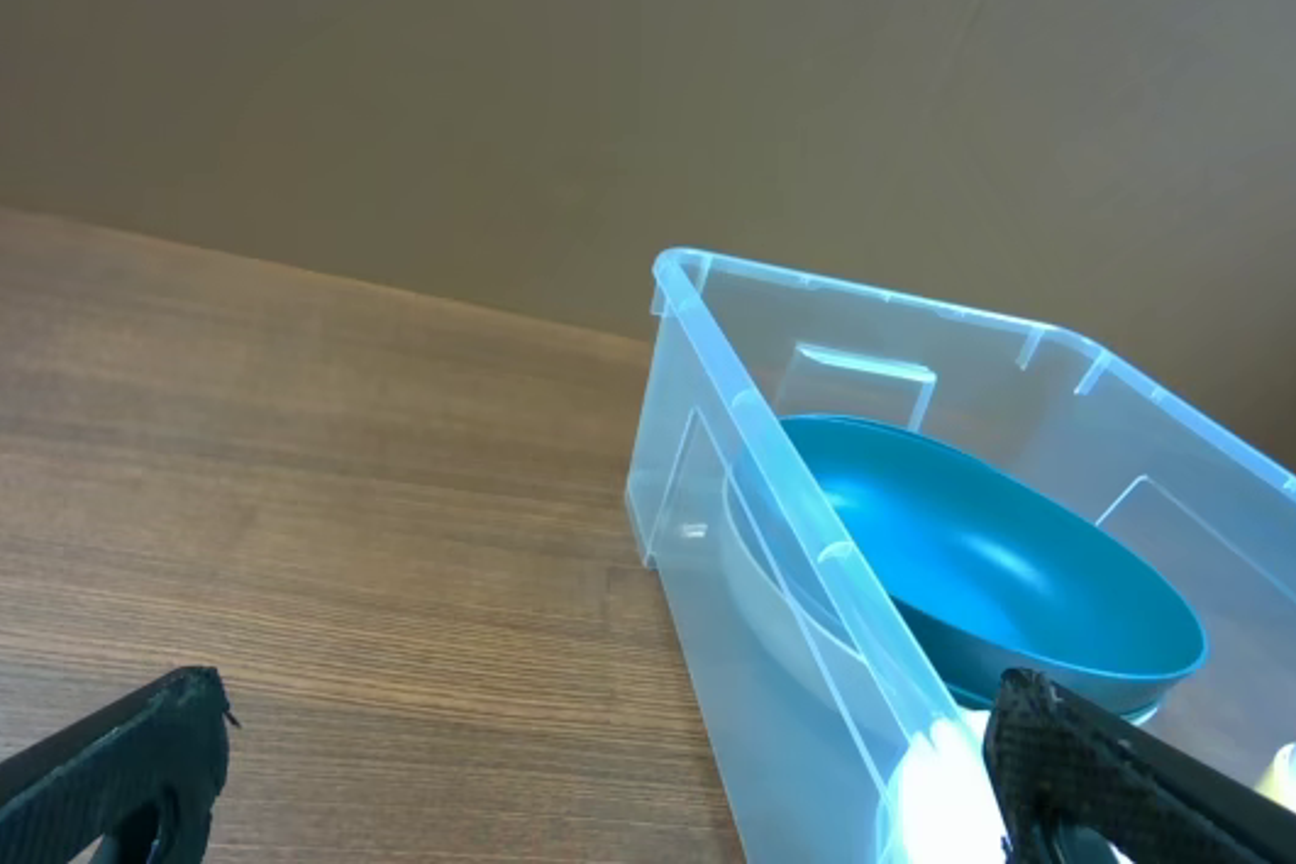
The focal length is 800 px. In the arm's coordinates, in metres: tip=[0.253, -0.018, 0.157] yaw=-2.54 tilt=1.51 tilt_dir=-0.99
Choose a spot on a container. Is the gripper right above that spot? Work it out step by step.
Container: pixel (787, 342)
Where the gripper would land: below the picture
Offset right in the picture ≈ 0.118 m
Offset up in the picture ≈ 0.329 m
Picture right, in the arm's axes = (cos(yaw), sin(yaw)) = (cos(-2.54), sin(-2.54)) = (-0.824, -0.566)
Picture up, in the arm's axes = (-sin(yaw), cos(yaw)) = (0.566, -0.824)
Move = offset right · picture right + offset up · picture up = 0.118 · (-0.824, -0.566) + 0.329 · (0.566, -0.824) = (0.089, -0.338) m
New position = tip + move = (0.253, -0.018) + (0.089, -0.338) = (0.342, -0.356) m
Distance to move = √(0.089² + (-0.338)²) = 0.350 m
Lined up (within 0.02 m)? 0.350 ≥ 0.02, so no
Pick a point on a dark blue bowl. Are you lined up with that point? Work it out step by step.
Dark blue bowl: pixel (1018, 591)
Where the gripper would land: below the picture
Offset right in the picture ≈ 0.249 m
Offset up in the picture ≈ 0.237 m
Picture right, in the arm's axes = (cos(yaw), sin(yaw)) = (cos(-2.54), sin(-2.54)) = (-0.824, -0.566)
Picture up, in the arm's axes = (-sin(yaw), cos(yaw)) = (0.566, -0.824)
Move = offset right · picture right + offset up · picture up = 0.249 · (-0.824, -0.566) + 0.237 · (0.566, -0.824) = (-0.071, -0.336) m
New position = tip + move = (0.253, -0.018) + (-0.071, -0.336) = (0.182, -0.354) m
Distance to move = √((-0.071)² + (-0.336)²) = 0.343 m
Lined up (within 0.02 m)? 0.343 ≥ 0.02, so no
